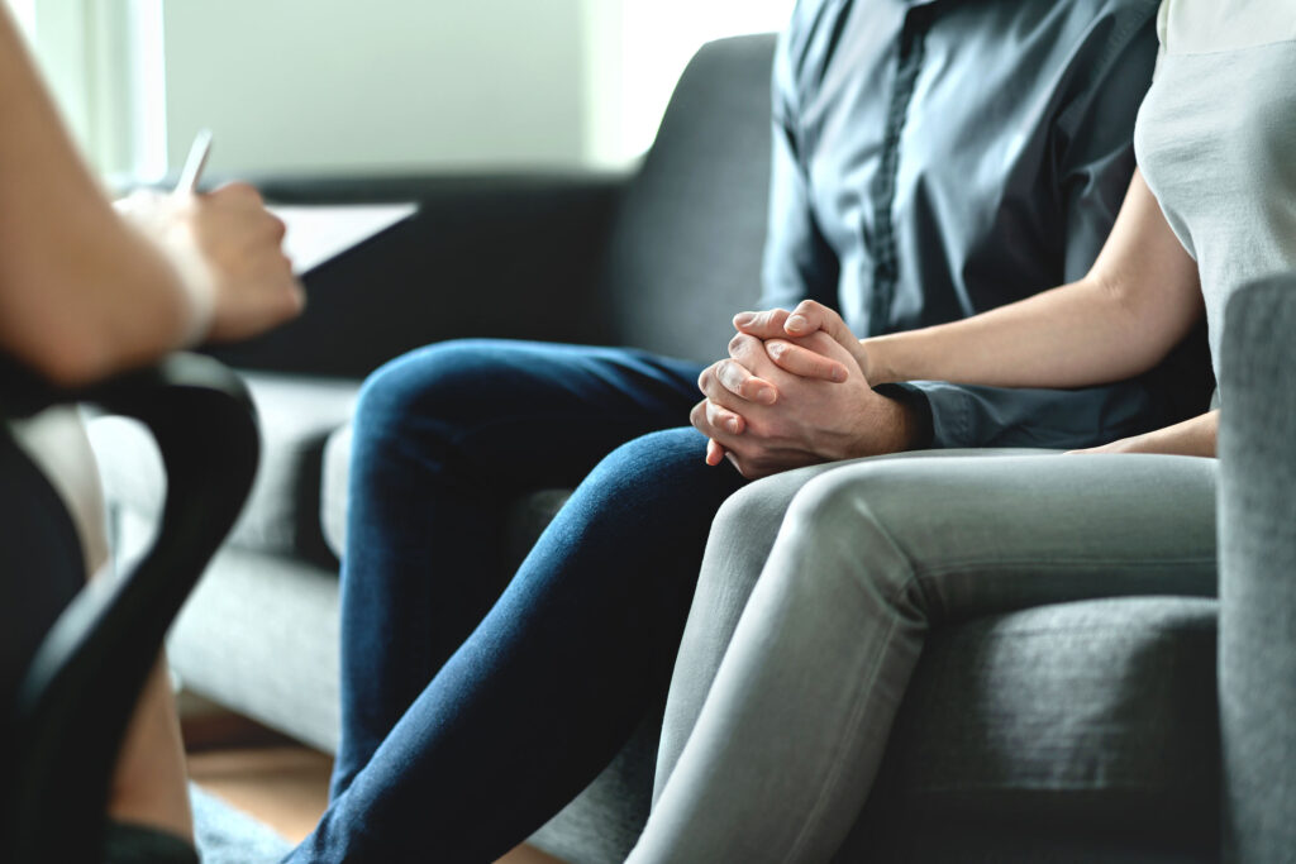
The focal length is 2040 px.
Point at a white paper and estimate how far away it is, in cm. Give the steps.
Location: (333, 228)
Edge pixels: (284, 240), (418, 208)
Size in pixels = sqrt((418 - 284)**2 + (240 - 208)**2) = 138 px
Actual size ~ 13.8 cm
Distance = focal length * actual size / size in pixels = 2040 * 13.8 / 138 = 204.0 cm
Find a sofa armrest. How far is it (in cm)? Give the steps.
Location: (446, 267)
Edge pixels: (213, 353), (609, 224)
Size in pixels = sqrt((609 - 213)**2 + (353 - 224)**2) = 416 px
Actual size ~ 58.4 cm
Distance = focal length * actual size / size in pixels = 2040 * 58.4 / 416 = 286.4 cm
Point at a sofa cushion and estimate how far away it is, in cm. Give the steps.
Location: (696, 209)
Edge pixels: (660, 352), (743, 38)
Size in pixels = sqrt((743 - 660)**2 + (352 - 38)**2) = 325 px
Actual size ~ 41.8 cm
Distance = focal length * actual size / size in pixels = 2040 * 41.8 / 325 = 262.4 cm
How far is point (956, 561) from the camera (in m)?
1.527
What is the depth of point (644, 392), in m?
2.073
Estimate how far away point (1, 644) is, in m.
1.238
